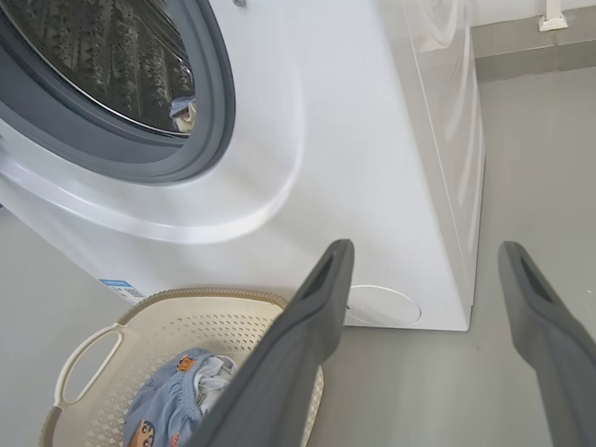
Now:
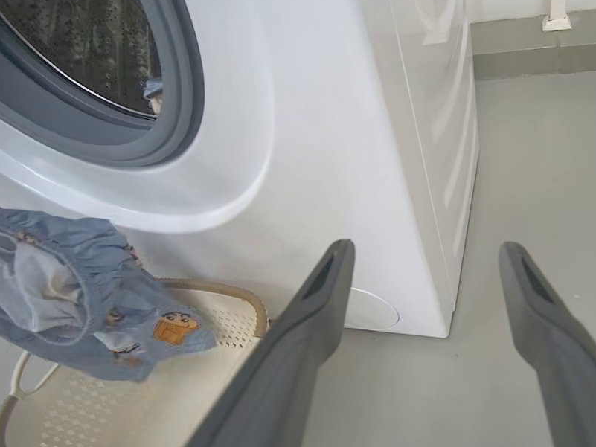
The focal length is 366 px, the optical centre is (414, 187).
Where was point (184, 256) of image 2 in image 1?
[216, 265]
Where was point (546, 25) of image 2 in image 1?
[543, 25]
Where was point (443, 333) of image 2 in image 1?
[465, 327]
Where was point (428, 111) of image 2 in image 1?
[441, 114]
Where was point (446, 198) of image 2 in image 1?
[460, 197]
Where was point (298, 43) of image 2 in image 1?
[326, 60]
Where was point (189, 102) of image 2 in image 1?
[221, 119]
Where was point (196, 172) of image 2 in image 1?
[226, 184]
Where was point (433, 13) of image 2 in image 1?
[440, 23]
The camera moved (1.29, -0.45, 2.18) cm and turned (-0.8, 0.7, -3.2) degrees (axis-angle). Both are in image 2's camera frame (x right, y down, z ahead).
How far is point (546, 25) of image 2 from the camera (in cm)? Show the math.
Same point in image 1: (543, 25)
Lens distortion: small
Without the rotation = (543, 25) rotated by (0.8, -0.7, 3.2) degrees = (548, 27)
Disparity in x = 548 - 546 = 2 px, too small to triangulate
Depth ≈ 89.6 cm
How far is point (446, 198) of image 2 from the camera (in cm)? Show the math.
Same point in image 1: (460, 197)
Lens distortion: small
Without the rotation = (460, 197) rotated by (0.8, -0.7, 3.2) degrees = (455, 194)
Disparity in x = 455 - 446 = 9 px, too small to triangulate
Depth ≈ 41.9 cm
